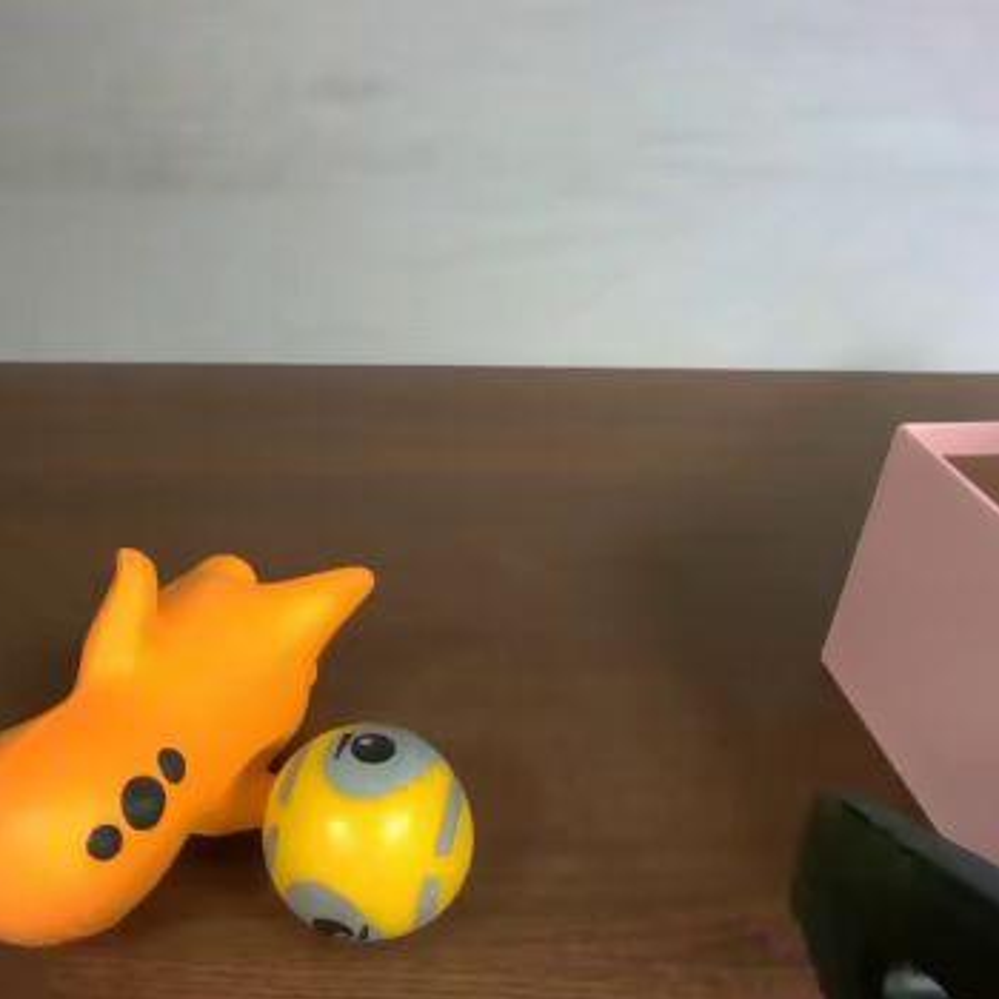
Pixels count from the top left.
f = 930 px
Aligning the TCP with the orange toy requires a shift to the left.
Moving straight along its axis, the tool tip reaches the level of the yellow ball after 4.1 inches.
